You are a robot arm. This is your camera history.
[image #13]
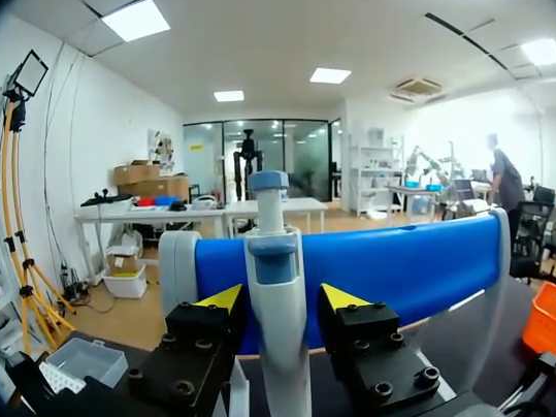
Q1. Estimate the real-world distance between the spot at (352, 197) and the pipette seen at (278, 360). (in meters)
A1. Approximately 4.83 m.

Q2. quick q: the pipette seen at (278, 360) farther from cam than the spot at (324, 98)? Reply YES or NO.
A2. NO.

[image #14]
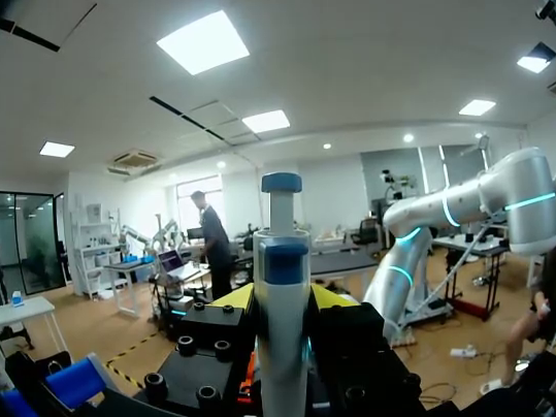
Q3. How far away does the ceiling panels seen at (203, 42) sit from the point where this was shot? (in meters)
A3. Approximately 1.26 m.

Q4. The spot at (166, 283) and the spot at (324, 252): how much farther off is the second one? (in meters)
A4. Approximately 0.71 m.

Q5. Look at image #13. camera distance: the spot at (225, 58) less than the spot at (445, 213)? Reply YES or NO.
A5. NO.

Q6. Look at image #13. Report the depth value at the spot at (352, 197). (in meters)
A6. Approximately 4.62 m.

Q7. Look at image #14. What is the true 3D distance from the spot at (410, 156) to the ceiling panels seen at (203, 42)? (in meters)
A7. Approximately 5.31 m.

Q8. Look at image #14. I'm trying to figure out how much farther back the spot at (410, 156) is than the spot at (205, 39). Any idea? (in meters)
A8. Approximately 3.56 m.

